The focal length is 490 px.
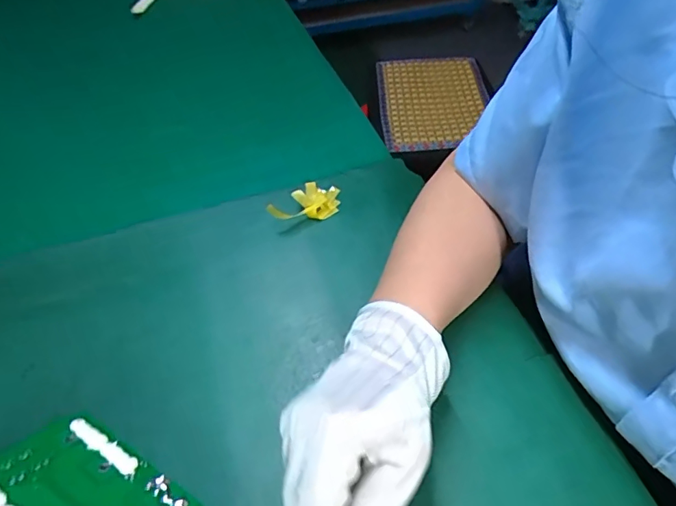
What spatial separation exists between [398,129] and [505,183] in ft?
1.976

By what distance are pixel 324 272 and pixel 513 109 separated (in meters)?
0.203

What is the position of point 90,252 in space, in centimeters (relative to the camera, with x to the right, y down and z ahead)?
(-22.9, 0.0, 45.2)

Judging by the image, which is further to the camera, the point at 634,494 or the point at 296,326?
the point at 296,326

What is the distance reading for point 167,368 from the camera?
388 mm

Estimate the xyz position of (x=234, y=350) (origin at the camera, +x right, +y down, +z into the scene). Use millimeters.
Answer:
(-83, 78, 389)

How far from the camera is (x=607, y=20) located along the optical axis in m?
0.248

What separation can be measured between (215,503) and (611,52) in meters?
0.349

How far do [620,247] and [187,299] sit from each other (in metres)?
0.328

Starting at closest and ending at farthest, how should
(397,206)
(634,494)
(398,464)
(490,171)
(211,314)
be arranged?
(398,464) < (634,494) < (490,171) < (211,314) < (397,206)

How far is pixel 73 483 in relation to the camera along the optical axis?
0.235 metres

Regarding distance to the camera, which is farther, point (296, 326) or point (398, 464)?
point (296, 326)

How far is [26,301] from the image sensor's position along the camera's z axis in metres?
0.422

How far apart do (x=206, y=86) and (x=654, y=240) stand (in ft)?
2.525

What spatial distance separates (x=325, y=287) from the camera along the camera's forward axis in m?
0.421

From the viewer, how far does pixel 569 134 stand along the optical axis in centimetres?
27.9

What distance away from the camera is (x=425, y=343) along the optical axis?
0.292 meters

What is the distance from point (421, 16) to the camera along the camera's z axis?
2.141 m

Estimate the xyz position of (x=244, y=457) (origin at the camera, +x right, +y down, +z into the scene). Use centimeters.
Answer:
(-6.4, 13.9, 33.2)

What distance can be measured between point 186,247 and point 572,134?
1.082ft

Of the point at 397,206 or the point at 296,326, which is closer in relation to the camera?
the point at 296,326

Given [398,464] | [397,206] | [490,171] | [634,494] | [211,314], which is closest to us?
[398,464]

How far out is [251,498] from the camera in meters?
0.313
